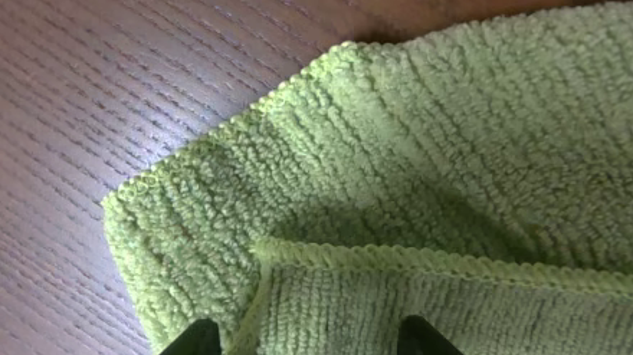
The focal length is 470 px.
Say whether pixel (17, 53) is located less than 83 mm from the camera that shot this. no
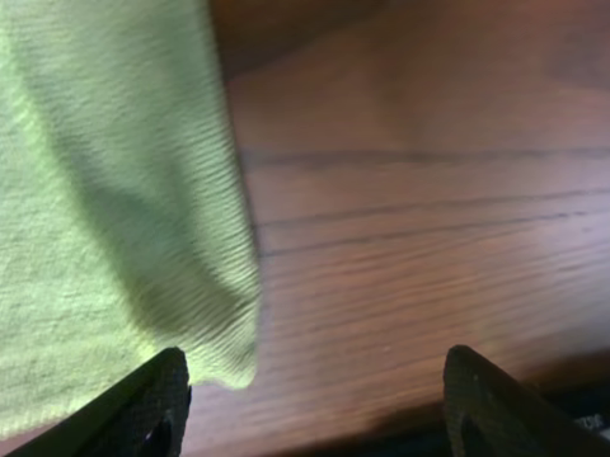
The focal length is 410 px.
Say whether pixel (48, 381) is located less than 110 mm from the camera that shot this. no
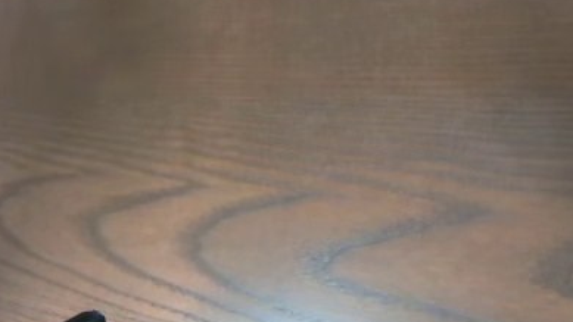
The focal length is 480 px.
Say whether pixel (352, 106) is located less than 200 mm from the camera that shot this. no
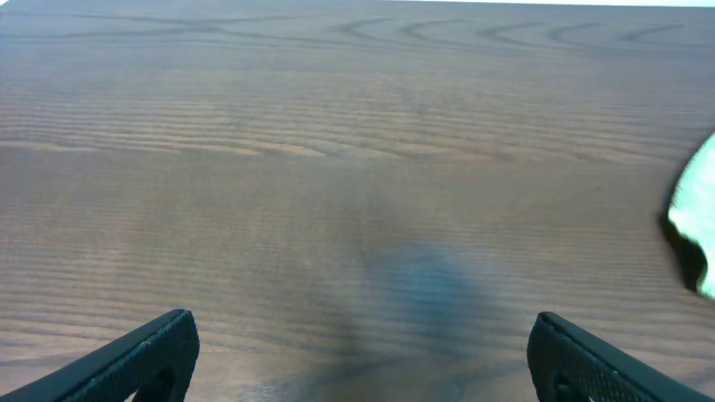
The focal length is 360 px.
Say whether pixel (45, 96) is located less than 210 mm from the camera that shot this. no
